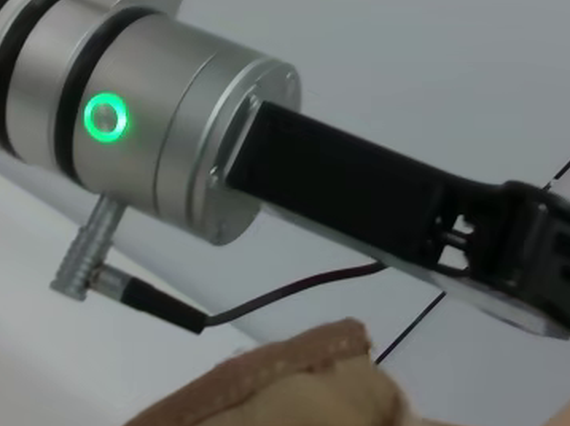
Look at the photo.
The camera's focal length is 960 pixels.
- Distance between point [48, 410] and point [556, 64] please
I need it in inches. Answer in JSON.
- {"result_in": 15.9}
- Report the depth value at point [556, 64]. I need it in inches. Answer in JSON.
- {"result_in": 26.3}
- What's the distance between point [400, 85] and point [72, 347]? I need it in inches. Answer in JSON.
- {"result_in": 11.3}
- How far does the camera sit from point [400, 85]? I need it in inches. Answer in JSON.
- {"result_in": 26.9}
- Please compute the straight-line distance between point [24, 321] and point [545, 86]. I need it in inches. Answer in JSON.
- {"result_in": 15.2}
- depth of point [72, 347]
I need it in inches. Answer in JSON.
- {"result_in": 25.1}
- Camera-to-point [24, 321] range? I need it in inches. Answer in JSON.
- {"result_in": 24.5}
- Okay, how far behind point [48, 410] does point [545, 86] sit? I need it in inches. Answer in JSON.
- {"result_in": 4.1}
